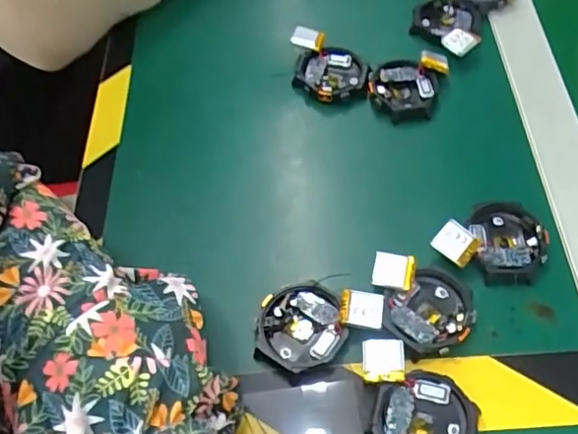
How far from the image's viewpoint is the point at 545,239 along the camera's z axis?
1.064 ft

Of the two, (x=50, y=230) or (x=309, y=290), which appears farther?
(x=309, y=290)

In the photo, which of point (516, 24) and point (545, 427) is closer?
point (545, 427)

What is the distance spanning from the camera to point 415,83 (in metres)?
0.419

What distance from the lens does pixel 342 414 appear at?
0.285m

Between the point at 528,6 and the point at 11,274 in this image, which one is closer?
the point at 11,274

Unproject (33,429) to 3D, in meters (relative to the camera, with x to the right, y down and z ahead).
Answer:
(-0.098, 0.083, 0.224)

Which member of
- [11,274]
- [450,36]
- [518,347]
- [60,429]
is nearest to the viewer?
[60,429]

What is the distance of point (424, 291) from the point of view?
0.320 meters

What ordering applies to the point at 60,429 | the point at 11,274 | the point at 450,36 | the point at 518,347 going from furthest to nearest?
the point at 450,36 → the point at 518,347 → the point at 11,274 → the point at 60,429

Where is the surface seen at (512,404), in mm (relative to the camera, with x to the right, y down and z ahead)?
(118, 99, 281)

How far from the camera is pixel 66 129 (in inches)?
25.93

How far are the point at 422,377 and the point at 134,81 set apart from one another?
0.320m

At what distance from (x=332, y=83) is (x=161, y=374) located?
10.44 inches

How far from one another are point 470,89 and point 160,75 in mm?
245

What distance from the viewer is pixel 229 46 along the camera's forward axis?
20.35 inches

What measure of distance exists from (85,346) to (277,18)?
40.1 centimetres

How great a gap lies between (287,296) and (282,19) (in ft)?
1.073

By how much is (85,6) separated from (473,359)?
375 millimetres

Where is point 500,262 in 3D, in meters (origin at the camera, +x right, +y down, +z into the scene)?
(0.126, 0.027, 0.321)

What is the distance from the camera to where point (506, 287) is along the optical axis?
1.037 ft

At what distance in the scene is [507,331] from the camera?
0.999ft

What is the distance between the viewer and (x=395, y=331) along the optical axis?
0.299 m
